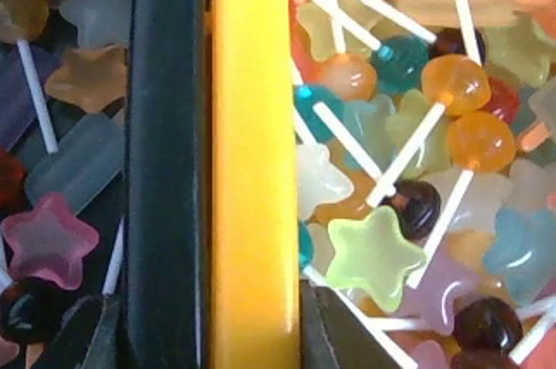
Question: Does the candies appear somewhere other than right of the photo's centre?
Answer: no

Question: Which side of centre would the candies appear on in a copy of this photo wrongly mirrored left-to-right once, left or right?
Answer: left

